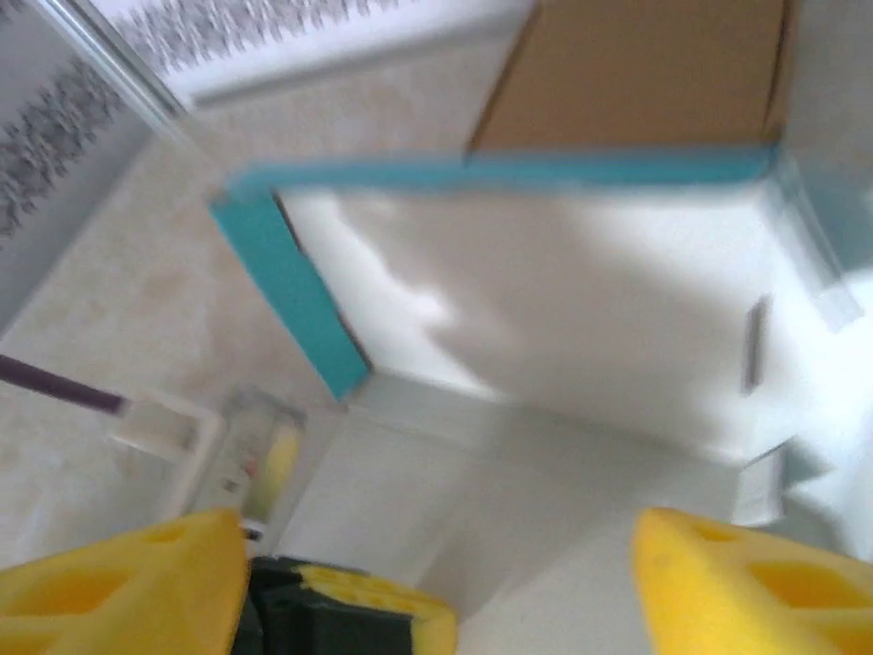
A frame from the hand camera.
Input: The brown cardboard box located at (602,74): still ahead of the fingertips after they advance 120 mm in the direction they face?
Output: yes
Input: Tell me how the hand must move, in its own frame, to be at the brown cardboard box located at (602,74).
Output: right by 90 mm, up by 73 mm, forward by 253 mm
